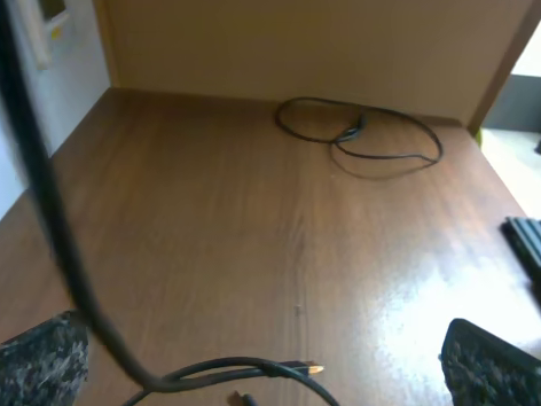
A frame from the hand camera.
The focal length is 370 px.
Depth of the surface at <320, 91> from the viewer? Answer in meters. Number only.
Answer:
0.827
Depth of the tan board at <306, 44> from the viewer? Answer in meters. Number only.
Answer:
0.764
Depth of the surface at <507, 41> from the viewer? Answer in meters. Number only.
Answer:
0.735
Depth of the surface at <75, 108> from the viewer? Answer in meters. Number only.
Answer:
0.686
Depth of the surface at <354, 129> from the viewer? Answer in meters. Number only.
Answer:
0.774
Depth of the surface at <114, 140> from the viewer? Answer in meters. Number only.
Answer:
0.676
